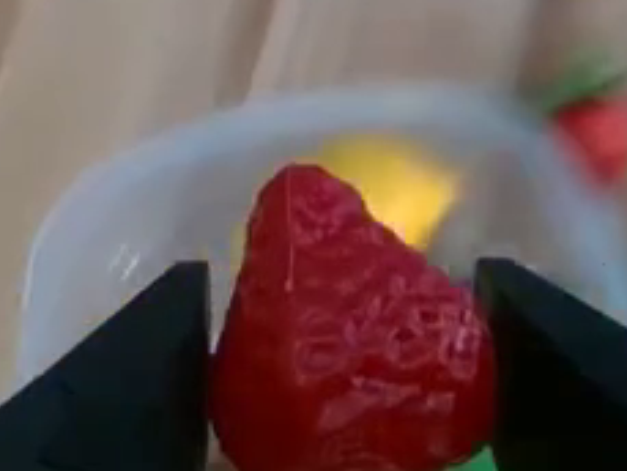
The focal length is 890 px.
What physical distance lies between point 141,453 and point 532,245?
23.6cm

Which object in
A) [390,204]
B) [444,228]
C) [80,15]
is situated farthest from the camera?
[80,15]

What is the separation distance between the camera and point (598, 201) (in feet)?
0.955

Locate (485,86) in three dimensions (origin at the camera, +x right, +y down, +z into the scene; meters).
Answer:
(0.058, -0.051, 0.303)

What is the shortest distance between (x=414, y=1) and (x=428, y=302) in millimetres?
241

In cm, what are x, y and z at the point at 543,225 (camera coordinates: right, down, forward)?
(7.3, -0.4, 29.0)

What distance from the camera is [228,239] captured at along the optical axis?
295 mm

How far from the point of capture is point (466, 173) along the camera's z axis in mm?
296

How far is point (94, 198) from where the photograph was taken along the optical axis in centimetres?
30.2

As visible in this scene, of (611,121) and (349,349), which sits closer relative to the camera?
(349,349)

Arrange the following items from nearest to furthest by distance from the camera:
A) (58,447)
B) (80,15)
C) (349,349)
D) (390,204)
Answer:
(58,447) → (349,349) → (390,204) → (80,15)

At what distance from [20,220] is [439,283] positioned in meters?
0.239

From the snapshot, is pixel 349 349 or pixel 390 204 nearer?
pixel 349 349

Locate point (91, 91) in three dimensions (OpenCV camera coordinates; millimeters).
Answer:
(-80, -52, 311)

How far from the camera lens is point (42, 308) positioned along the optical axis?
0.294 metres

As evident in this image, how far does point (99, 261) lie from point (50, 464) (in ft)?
0.792

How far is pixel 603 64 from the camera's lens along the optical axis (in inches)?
11.88

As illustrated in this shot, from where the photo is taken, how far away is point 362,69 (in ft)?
1.007

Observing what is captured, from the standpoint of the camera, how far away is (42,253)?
0.979 ft

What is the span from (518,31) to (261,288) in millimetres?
241

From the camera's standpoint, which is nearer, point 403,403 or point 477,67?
point 403,403

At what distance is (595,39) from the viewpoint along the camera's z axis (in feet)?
0.999

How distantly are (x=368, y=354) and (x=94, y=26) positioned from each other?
0.262 m
